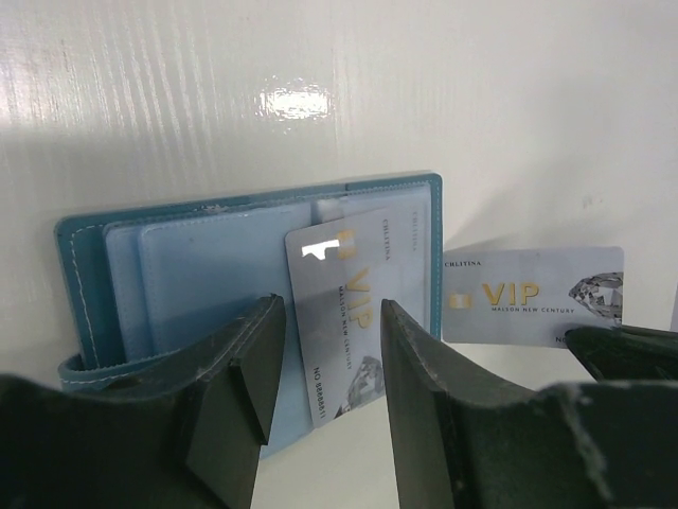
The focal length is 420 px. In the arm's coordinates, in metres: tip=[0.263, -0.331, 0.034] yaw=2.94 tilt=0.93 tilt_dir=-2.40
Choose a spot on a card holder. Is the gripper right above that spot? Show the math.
Card holder: pixel (142, 294)
Going straight down, the gripper lands at: (302, 292)
Gap right in the picture ≈ -0.058 m
Gap up in the picture ≈ 0.010 m
Picture right, in the arm's axes = (cos(yaw), sin(yaw)) = (cos(2.94), sin(2.94)) = (-0.980, 0.200)
Picture up, in the arm's axes = (-sin(yaw), cos(yaw)) = (-0.200, -0.980)
Move = gap right * picture right + gap up * picture up = -0.058 * (-0.980, 0.200) + 0.010 * (-0.200, -0.980) = (0.055, -0.021) m
Target = tip + move = (0.263, -0.331) + (0.055, -0.021) = (0.318, -0.352) m
Length of the move = sqrt(0.055^2 + (-0.021)^2) = 0.059 m
Lined up (within 0.02 m)? 0.059 >= 0.02, so no
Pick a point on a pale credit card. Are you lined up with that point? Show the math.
Pale credit card: pixel (525, 296)
Going straight down, the gripper lands at: (302, 292)
Gap right in the picture ≈ 0.111 m
Gap up in the picture ≈ -0.013 m
Picture right, in the arm's axes = (cos(yaw), sin(yaw)) = (cos(2.94), sin(2.94)) = (-0.980, 0.200)
Picture up, in the arm's axes = (-sin(yaw), cos(yaw)) = (-0.200, -0.980)
Move = gap right * picture right + gap up * picture up = 0.111 * (-0.980, 0.200) + (-0.013) * (-0.200, -0.980) = (-0.106, 0.035) m
Target = tip + move = (0.263, -0.331) + (-0.106, 0.035) = (0.157, -0.296) m
Length of the move = sqrt((-0.106)^2 + 0.035^2) = 0.112 m
Lined up (within 0.02 m)? 0.112 >= 0.02, so no
